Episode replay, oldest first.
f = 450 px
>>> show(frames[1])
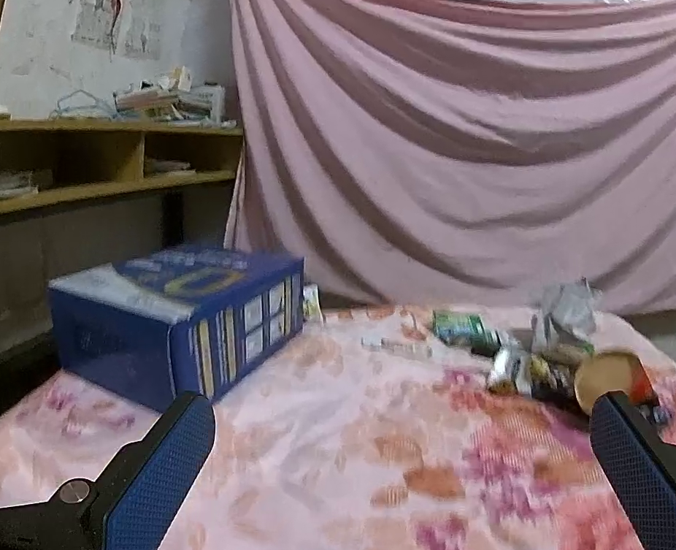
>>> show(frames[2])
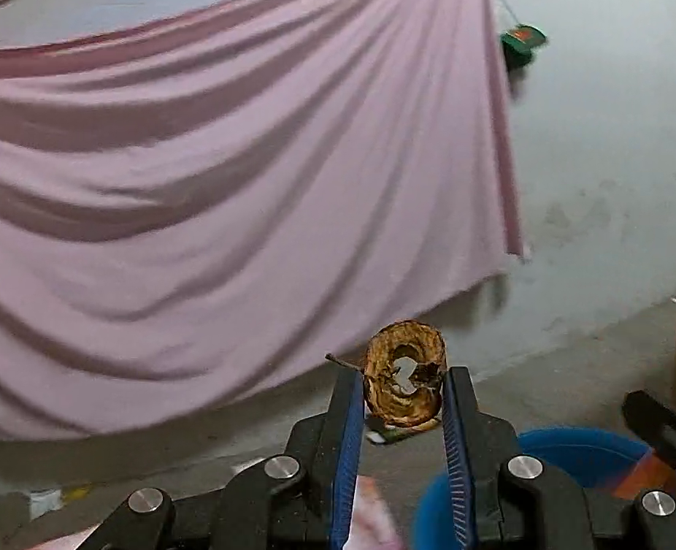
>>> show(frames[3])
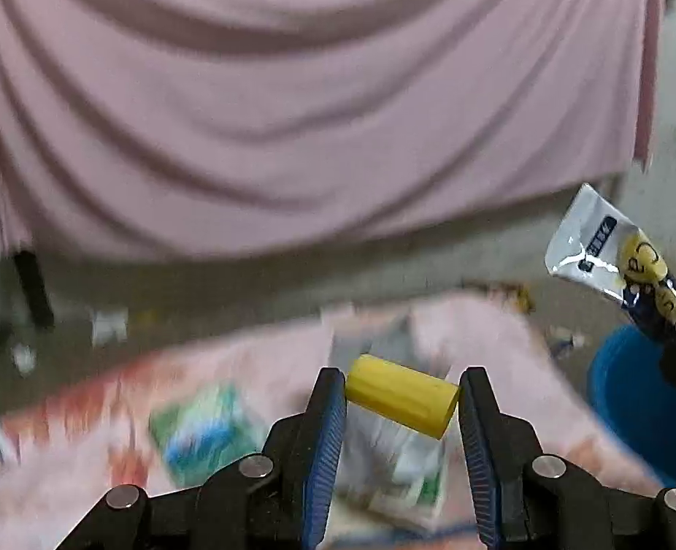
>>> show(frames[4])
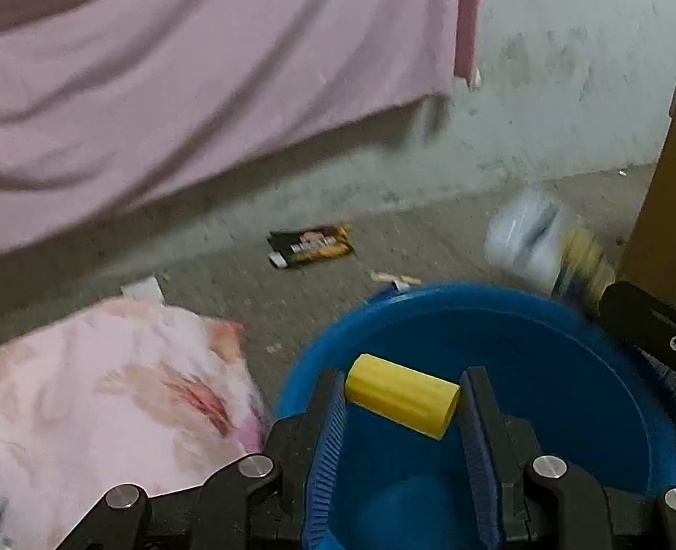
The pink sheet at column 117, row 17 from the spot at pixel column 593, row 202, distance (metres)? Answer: 1.64
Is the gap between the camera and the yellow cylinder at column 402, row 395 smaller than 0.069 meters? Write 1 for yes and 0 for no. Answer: 0
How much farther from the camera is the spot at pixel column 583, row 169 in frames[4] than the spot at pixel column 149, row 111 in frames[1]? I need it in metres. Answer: 0.49
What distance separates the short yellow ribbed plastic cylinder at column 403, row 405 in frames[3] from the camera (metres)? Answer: 0.11
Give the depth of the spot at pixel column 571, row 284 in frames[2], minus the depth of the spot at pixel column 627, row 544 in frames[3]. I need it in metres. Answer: 1.44
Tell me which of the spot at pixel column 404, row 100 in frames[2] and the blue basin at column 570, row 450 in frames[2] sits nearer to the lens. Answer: blue basin at column 570, row 450 in frames[2]
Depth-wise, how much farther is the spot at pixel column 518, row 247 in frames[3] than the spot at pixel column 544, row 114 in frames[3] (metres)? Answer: 0.28
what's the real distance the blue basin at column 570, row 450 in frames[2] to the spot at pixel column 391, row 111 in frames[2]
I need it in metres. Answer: 0.94
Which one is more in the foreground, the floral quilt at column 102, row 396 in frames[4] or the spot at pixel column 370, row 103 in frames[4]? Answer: floral quilt at column 102, row 396 in frames[4]
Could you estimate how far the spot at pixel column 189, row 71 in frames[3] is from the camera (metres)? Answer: 0.89
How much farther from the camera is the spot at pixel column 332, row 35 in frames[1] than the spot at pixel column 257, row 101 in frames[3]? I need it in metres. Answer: 0.27
